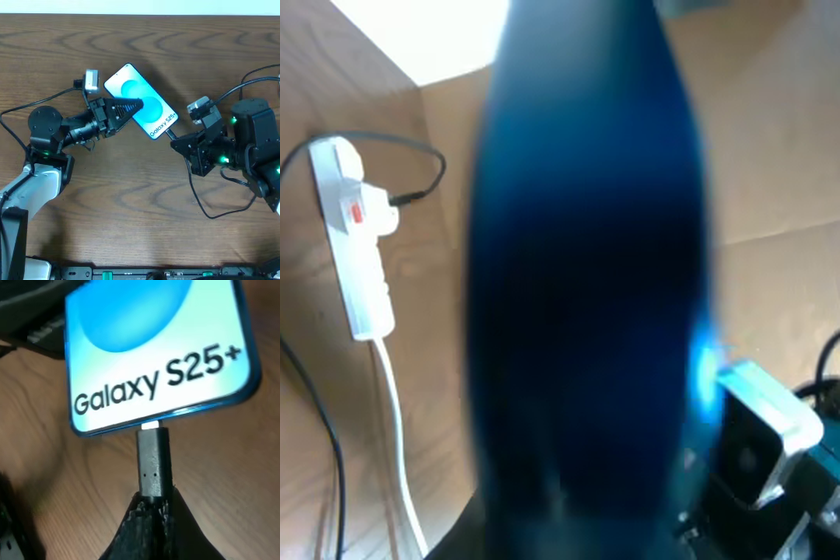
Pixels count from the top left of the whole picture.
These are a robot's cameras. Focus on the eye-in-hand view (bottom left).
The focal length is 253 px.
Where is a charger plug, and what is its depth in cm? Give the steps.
Location: (153, 465)
Opposite edges: (152, 422), (156, 497)
Apparent size = sqrt((156 - 152)^2 + (497 - 422)^2) = 75 px
Actual size ≈ 2.5 cm
Depth = focal length * actual size / apparent size = 253 * 2.5 / 75 = 8.4 cm
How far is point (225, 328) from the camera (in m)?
0.076
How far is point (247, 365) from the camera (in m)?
0.073
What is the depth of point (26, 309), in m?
0.118
